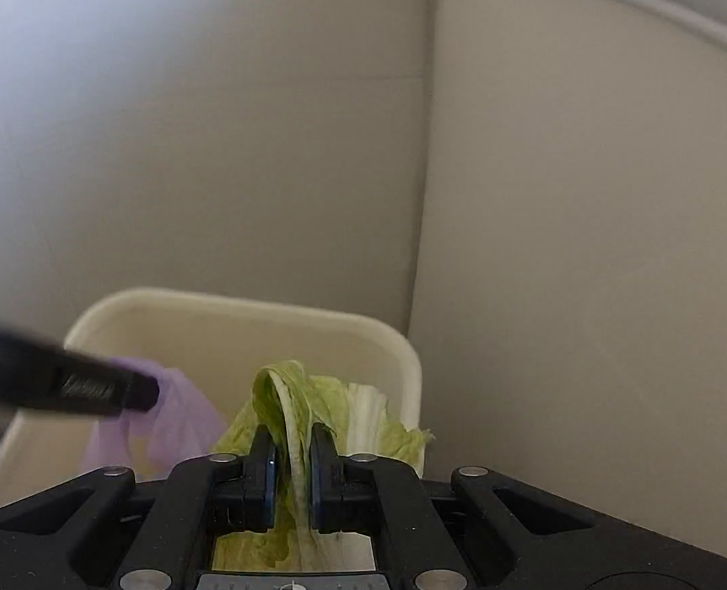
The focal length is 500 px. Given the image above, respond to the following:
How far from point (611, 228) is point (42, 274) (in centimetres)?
44.2

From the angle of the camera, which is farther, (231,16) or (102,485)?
(231,16)

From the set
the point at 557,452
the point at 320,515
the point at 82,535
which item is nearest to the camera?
the point at 82,535

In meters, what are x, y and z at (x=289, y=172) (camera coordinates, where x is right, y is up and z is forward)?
(-0.056, 0.096, 0.389)

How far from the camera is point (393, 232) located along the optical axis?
443 mm

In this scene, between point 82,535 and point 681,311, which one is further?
point 681,311

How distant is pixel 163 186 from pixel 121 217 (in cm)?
4.6

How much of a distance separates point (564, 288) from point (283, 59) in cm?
24.0

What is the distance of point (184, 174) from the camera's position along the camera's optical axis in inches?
14.55

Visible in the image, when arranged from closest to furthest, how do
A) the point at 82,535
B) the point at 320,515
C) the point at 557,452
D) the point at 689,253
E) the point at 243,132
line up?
the point at 82,535 < the point at 320,515 < the point at 689,253 < the point at 557,452 < the point at 243,132

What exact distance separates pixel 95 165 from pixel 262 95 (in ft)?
0.465

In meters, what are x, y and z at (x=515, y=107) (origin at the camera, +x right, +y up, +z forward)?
(0.098, 0.118, 0.297)

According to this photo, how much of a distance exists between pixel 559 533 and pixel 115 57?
0.369 metres

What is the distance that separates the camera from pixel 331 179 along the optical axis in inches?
15.72

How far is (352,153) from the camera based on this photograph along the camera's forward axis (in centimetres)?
38.9

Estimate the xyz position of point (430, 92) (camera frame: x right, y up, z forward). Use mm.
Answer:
(54, 155, 369)

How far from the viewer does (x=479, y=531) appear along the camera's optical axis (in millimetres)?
73

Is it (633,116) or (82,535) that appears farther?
(633,116)

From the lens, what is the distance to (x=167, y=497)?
73 millimetres

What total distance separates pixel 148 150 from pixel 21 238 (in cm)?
14.6

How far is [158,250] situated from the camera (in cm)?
40.7

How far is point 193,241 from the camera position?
1.341 feet

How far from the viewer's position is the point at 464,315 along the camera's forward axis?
0.421 meters
